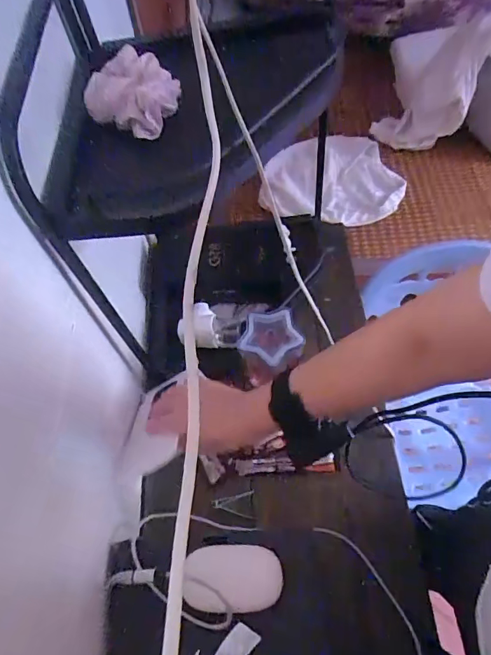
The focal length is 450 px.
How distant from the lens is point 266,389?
465mm

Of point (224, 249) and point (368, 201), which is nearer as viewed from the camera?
point (224, 249)

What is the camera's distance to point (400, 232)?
1.22 meters

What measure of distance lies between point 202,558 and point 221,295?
39.7 cm

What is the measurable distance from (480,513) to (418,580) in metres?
0.12

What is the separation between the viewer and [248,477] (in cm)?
60.2

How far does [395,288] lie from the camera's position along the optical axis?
82.7cm

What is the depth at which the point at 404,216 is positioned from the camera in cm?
119.5

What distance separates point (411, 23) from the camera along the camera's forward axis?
1.39 metres

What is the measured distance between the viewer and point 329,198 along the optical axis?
113.7 cm

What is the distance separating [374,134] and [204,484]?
105.1 cm

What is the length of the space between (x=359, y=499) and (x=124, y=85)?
0.56 m

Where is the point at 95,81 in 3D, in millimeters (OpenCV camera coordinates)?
(-151, -246, 449)

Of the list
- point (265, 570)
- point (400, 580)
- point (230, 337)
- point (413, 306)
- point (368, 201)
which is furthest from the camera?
point (368, 201)

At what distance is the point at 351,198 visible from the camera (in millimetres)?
1148

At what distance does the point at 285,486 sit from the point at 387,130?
1.03 metres

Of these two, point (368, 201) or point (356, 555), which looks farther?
point (368, 201)

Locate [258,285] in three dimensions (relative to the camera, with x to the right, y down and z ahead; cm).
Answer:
(2.0, -6.6, 70.4)

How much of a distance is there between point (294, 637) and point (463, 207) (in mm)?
1150

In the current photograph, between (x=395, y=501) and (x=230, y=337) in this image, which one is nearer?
(x=395, y=501)

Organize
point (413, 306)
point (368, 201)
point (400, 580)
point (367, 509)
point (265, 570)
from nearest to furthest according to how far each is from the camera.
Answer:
point (413, 306) → point (265, 570) → point (400, 580) → point (367, 509) → point (368, 201)

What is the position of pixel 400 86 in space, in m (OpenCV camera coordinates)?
(0.394, -0.613, 1.142)

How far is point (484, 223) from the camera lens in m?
1.23
